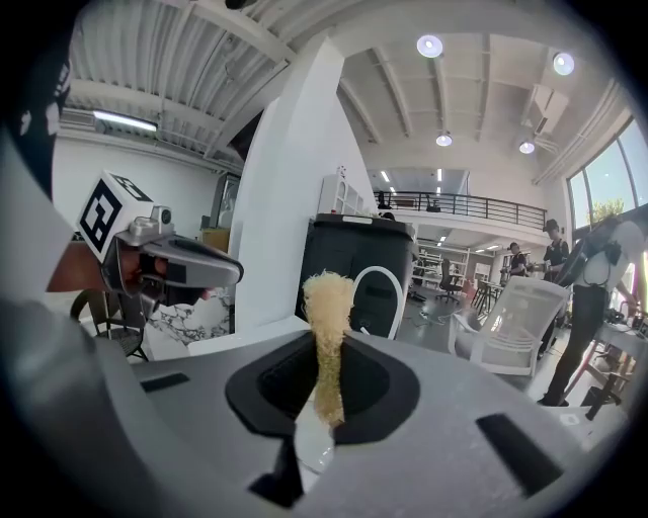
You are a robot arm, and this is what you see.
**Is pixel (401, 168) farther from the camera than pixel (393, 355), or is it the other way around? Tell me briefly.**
Looks like pixel (401, 168).

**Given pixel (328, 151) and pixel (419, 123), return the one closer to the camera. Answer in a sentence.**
Pixel (328, 151) is in front.

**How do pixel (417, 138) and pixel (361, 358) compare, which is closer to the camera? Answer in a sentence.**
The closer one is pixel (361, 358).

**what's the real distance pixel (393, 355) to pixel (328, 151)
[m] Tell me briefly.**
Roughly 2.51 metres in a straight line.

